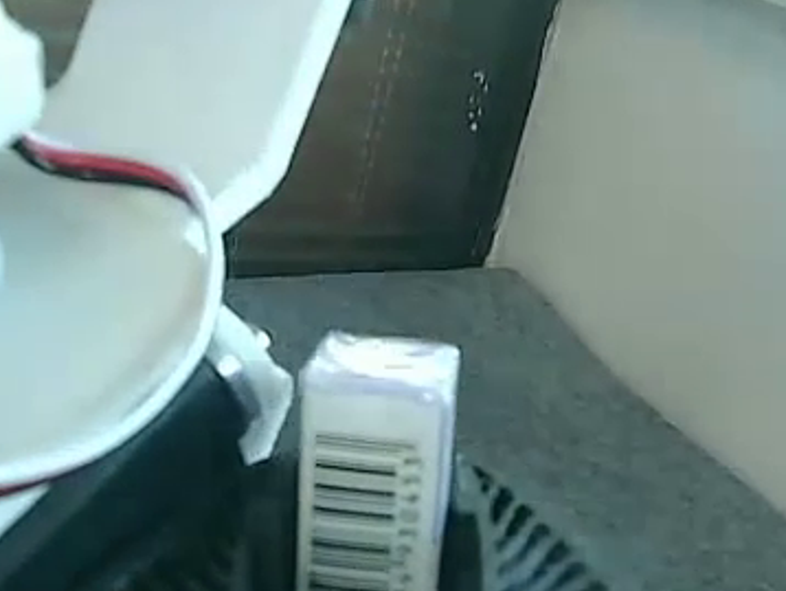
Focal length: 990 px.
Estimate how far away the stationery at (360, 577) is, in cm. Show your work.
Physical size ≈ 1.6 cm
Edge pixels: (296, 572), (436, 583)
Size in pixels = √((436 - 296)² + (583 - 572)²) = 140 px
Distance = focal length × physical size / size in pixels = 990 × 1.6 / 140 = 11.3 cm
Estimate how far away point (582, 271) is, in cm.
66.2
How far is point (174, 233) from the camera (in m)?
0.118
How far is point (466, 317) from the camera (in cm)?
65.6
